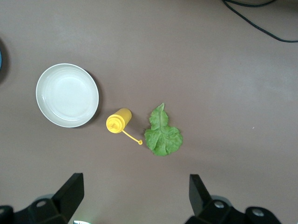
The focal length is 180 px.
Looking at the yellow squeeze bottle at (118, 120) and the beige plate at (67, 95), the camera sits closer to the yellow squeeze bottle.
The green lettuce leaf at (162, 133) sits 57.4 centimetres from the camera.
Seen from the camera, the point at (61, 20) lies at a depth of 54.3 centimetres.
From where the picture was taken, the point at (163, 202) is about 63.3 centimetres away.
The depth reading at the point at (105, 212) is 64.7 centimetres.
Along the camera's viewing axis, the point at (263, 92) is 55.9 centimetres out.
